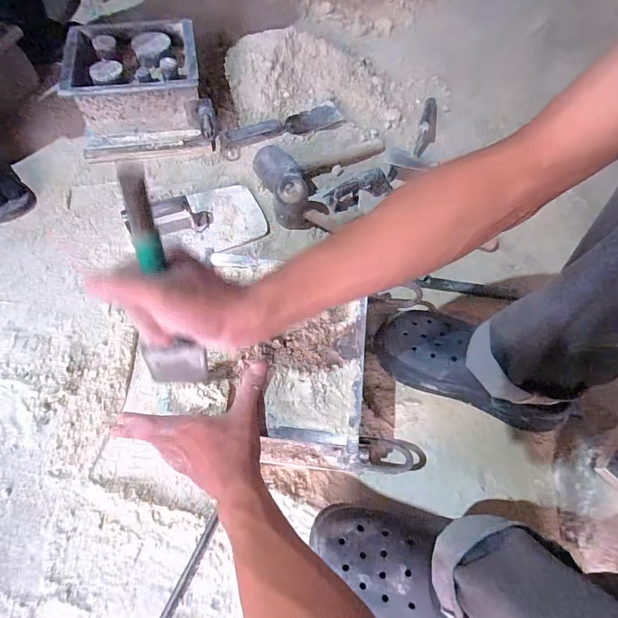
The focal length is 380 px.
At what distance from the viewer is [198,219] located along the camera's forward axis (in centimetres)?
68.8

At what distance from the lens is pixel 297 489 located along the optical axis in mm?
507

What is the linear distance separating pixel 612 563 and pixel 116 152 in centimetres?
99.1

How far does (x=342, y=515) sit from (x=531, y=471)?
273mm

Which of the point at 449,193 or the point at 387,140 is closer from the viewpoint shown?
the point at 449,193

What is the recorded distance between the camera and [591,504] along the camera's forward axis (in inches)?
17.72

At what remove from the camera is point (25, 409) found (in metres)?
0.544

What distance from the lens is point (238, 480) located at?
0.335 metres

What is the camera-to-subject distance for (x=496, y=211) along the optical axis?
30.4cm

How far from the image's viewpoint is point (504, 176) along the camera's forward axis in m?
0.286

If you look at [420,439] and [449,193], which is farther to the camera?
[420,439]

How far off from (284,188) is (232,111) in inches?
13.70

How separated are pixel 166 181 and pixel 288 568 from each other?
0.706 metres

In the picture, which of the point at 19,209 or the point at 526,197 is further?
the point at 19,209

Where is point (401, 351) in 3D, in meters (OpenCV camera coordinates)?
(0.128, 0.059, 0.526)

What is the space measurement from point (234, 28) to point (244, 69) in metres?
0.446

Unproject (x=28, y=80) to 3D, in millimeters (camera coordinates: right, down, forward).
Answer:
(-617, -502, 838)

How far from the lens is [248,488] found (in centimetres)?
32.1

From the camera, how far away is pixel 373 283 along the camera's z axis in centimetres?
31.6

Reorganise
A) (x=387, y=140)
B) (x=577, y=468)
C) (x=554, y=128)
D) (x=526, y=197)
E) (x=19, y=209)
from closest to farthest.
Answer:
(x=554, y=128)
(x=526, y=197)
(x=577, y=468)
(x=19, y=209)
(x=387, y=140)

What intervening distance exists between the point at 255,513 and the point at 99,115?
755mm

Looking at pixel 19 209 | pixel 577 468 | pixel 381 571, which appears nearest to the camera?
pixel 381 571

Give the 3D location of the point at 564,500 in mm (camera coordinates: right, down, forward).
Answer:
(324, 242, 481)
